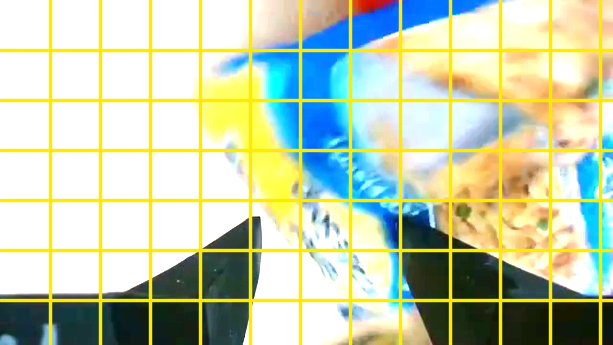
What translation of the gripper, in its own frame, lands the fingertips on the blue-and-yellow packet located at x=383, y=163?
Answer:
You'd move 0.6 in to the right, 0.9 in up and 0.0 in back.
